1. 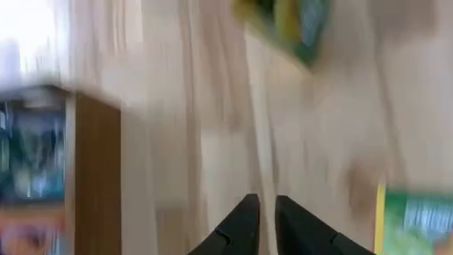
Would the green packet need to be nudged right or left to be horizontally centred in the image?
left
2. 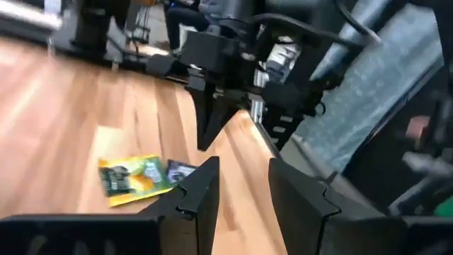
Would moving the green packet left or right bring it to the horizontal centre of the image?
right
